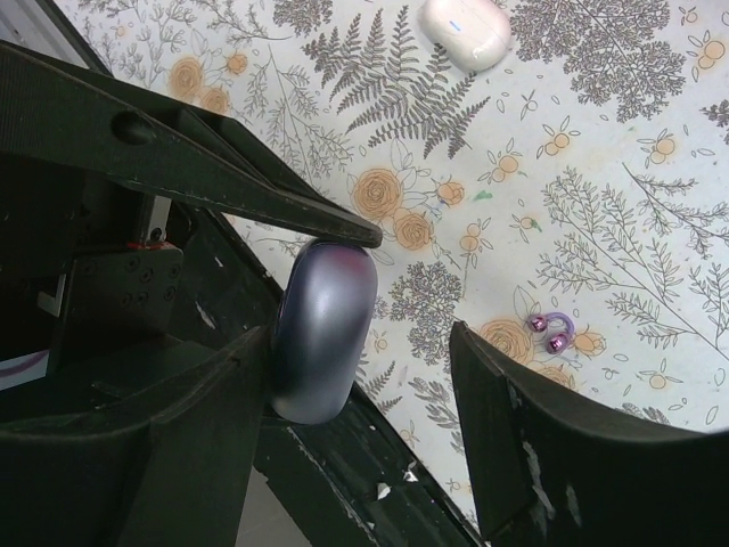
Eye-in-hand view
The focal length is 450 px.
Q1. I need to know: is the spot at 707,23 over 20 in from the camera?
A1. no

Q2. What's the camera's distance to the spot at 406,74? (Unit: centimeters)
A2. 33.4 cm

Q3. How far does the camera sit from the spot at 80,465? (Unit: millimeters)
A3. 51 mm

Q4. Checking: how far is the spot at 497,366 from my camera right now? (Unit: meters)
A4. 0.106 m

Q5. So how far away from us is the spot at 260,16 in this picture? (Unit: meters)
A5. 0.375 m

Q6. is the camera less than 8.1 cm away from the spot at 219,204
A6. no

